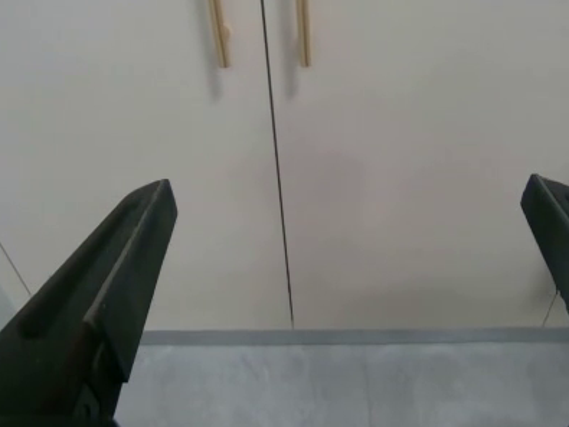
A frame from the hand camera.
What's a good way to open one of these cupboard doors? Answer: Grip its bar handle firmly and pull it gently, keeping the space in front clear.
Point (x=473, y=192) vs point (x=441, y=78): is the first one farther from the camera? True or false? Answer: true
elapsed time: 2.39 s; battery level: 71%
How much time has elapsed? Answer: The elapsed time is 2.39 s.
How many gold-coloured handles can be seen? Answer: Two handles
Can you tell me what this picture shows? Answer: It shows pale cupboard doors with gold-coloured bar handles above a grey floor, with dark gripper fingers at the left and right edges.
